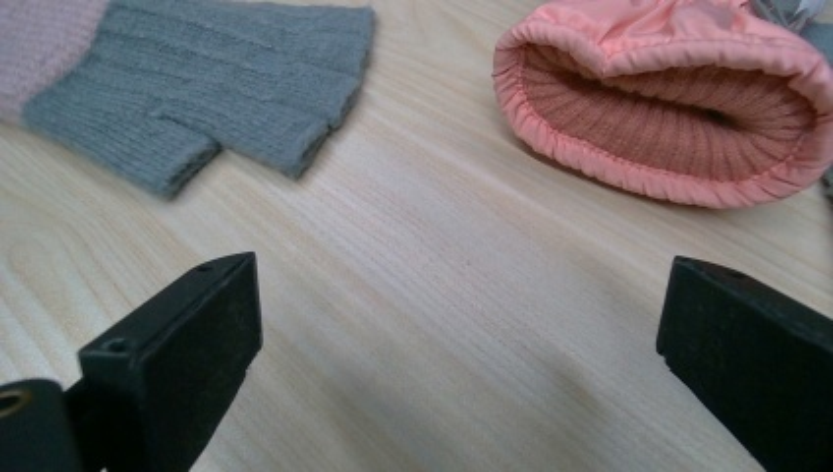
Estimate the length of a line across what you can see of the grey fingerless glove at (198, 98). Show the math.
Physical size ≈ 13.0 cm
Edge pixels: (32, 98), (354, 98)
Size in pixels = 354 − 32 = 322 px
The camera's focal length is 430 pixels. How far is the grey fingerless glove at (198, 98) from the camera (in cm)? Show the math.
Distance = focal length × physical size ÷ size in pixels = 430 × 13.0 ÷ 322 = 17.4 cm
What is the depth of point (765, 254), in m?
0.136
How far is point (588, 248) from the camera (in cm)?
13.7
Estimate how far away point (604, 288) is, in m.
0.130
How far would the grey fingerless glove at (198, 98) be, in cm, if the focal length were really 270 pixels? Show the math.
Distance = focal length × physical size ÷ size in pixels = 270 × 13.0 ÷ 322 = 10.9 cm
